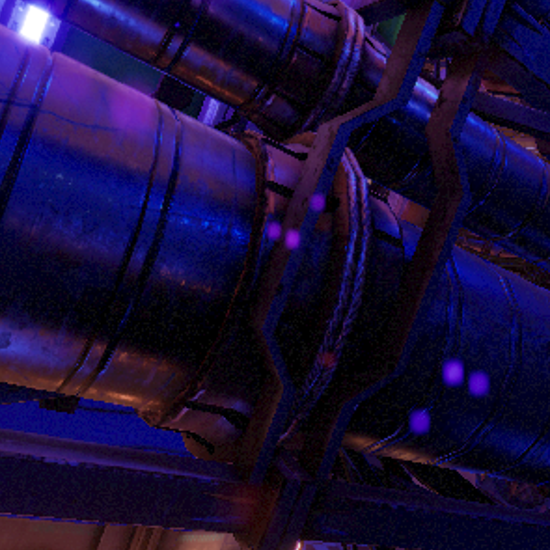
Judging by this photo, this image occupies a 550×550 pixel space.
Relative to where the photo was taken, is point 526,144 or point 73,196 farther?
point 526,144

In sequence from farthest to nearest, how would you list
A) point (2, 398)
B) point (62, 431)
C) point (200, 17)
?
point (62, 431) > point (2, 398) > point (200, 17)

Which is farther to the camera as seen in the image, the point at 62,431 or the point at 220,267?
the point at 62,431

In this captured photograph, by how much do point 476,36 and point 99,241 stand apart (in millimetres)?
1580

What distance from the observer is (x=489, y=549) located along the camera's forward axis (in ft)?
9.45

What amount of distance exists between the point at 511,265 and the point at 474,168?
3153cm

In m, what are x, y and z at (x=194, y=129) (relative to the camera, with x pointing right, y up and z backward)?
(-0.31, 0.61, -2.61)

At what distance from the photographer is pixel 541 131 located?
376 cm

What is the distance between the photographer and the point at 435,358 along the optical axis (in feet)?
9.42

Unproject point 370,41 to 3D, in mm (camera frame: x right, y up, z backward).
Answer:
(546, 1288, -3314)

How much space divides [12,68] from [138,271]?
2.63ft

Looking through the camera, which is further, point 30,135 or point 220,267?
point 220,267

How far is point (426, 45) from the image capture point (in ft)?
7.36

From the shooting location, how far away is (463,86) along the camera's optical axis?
7.76 ft

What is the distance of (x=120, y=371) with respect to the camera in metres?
2.42

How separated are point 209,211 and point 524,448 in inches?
92.9

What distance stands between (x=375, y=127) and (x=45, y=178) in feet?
6.22

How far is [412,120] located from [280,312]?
1.78 meters

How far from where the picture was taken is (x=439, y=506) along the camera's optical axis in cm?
278

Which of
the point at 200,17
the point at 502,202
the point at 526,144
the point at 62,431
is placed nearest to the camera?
the point at 200,17

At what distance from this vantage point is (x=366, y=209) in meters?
2.56

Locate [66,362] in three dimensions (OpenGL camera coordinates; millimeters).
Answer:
(-756, -332, -2352)

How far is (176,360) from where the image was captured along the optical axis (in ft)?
8.03
